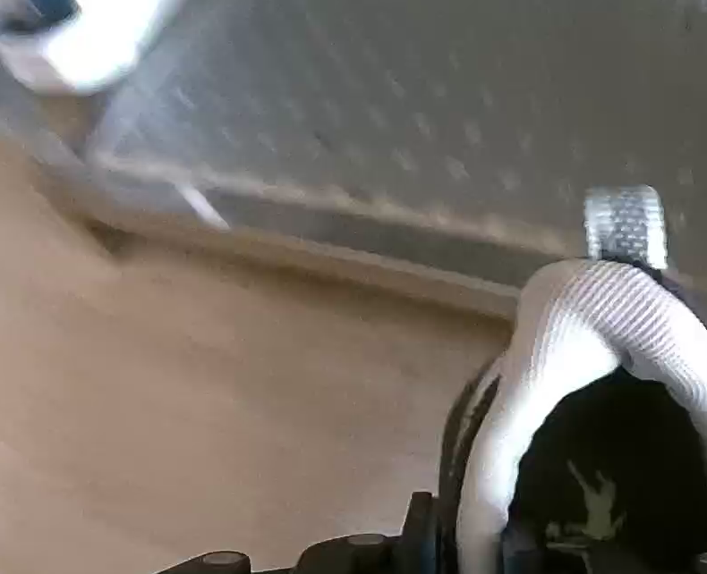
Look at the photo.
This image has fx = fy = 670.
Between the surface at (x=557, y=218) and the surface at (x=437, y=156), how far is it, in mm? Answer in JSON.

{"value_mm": 59}

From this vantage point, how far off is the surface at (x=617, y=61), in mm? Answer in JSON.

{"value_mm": 284}

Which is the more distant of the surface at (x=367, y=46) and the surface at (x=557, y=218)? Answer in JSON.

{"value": "surface at (x=367, y=46)"}

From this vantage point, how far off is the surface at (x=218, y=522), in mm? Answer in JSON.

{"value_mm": 264}

